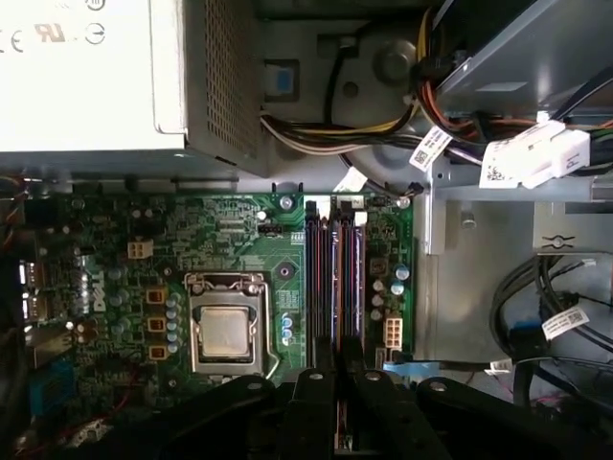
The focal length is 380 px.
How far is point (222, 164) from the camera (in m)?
0.136
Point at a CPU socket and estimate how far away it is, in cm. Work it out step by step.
Position in the image: (231, 334)
Opposite edges: (191, 327), (269, 320)
Size in the image = √((269 - 191)² + (327 - 320)²) = 78 px
Physical size ≈ 5.0 cm
Distance = focal length · physical size / size in the image = 380 · 5.0 / 78 = 24.4 cm
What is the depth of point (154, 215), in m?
0.238
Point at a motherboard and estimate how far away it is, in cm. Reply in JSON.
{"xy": [160, 297], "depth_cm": 23.7}
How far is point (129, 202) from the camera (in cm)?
23.8
